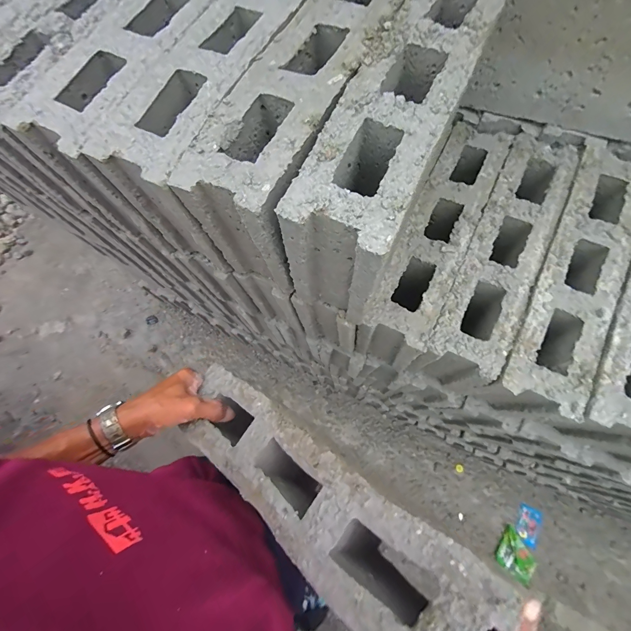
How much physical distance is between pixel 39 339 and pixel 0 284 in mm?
440

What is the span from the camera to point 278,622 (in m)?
0.361

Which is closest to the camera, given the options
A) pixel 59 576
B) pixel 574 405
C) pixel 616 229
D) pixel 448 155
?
pixel 59 576

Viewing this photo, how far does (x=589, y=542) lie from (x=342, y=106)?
165.3 centimetres

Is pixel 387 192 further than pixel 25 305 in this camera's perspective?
No

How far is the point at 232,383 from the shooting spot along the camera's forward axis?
1.410 feet

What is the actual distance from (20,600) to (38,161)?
0.419 meters

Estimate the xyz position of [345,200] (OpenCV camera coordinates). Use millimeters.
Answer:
(25, -93, 261)

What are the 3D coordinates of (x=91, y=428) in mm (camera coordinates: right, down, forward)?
(-258, 130, 369)

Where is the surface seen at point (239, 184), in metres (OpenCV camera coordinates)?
(-0.066, -0.113, 0.276)

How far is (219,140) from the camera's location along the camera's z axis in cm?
29.5

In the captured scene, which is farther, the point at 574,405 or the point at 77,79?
the point at 574,405

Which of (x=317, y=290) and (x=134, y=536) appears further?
(x=317, y=290)

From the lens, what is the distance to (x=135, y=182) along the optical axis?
0.334 m

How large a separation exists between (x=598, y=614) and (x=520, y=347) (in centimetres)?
137.4

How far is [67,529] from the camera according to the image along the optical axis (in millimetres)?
209

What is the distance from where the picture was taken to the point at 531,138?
0.521 metres

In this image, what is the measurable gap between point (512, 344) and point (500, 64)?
419 millimetres

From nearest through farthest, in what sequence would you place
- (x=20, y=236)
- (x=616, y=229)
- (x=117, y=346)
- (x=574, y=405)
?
(x=574, y=405) → (x=616, y=229) → (x=117, y=346) → (x=20, y=236)

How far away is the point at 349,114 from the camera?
0.951ft

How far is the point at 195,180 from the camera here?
0.283m

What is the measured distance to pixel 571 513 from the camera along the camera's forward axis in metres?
1.189

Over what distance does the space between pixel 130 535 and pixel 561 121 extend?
755 mm
